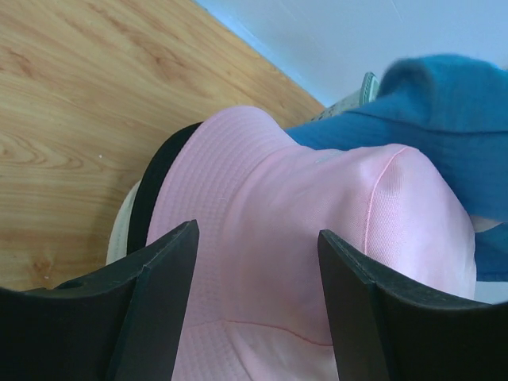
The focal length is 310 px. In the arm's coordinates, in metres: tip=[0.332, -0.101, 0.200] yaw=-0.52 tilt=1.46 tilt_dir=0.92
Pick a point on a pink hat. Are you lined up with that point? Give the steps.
Pink hat: pixel (262, 194)
Going straight down, the gripper lands at: (89, 287)
Error right in the image ≈ 0.020 m
Error up in the image ≈ 0.034 m
Image right, in the arm's axes = (cos(yaw), sin(yaw)) = (cos(-0.52), sin(-0.52)) = (0.868, -0.497)
Image up, in the arm's axes = (-sin(yaw), cos(yaw)) = (0.497, 0.868)
Move = error right * image right + error up * image up = 0.020 * (0.868, -0.497) + 0.034 * (0.497, 0.868) = (0.034, 0.020) m
New position = tip + move = (0.332, -0.101) + (0.034, 0.020) = (0.366, -0.081) m
Distance to move = sqrt(0.034^2 + 0.020^2) = 0.039 m
Lined up (within 0.02 m)? 0.039 >= 0.02, so no
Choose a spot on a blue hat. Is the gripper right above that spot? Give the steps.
Blue hat: pixel (441, 105)
Going straight down, the gripper lands at: (89, 287)
Error right in the image ≈ 0.071 m
Error up in the image ≈ 0.085 m
Image right, in the arm's axes = (cos(yaw), sin(yaw)) = (cos(-0.52), sin(-0.52)) = (0.868, -0.497)
Image up, in the arm's axes = (-sin(yaw), cos(yaw)) = (0.497, 0.868)
Move = error right * image right + error up * image up = 0.071 * (0.868, -0.497) + 0.085 * (0.497, 0.868) = (0.104, 0.038) m
New position = tip + move = (0.332, -0.101) + (0.104, 0.038) = (0.436, -0.063) m
Distance to move = sqrt(0.104^2 + 0.038^2) = 0.111 m
Lined up (within 0.02 m)? 0.111 >= 0.02, so no
